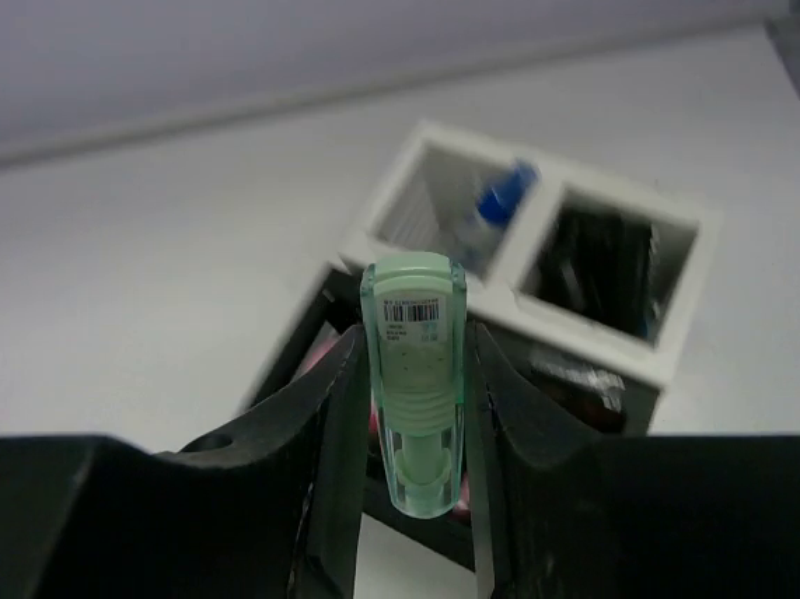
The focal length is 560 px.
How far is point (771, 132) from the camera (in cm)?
45.1
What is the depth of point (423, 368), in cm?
14.2
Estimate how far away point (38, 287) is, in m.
0.495
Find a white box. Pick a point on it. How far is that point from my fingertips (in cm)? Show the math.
Where the fingertips would meet: at (419, 338), depth ≈ 14.9 cm
White box: at (443, 168), depth ≈ 35.0 cm
Ahead = object depth - fingertip depth = 35.0 - 14.9 = 20.1 cm
Right of the fingertips ≈ 0.8 cm
Down from the fingertips ≈ -8.1 cm
Straight-line distance = √(ahead² + right² + down²) = √(20.1² + 0.8² + (-8.1)²) = 21.7 cm
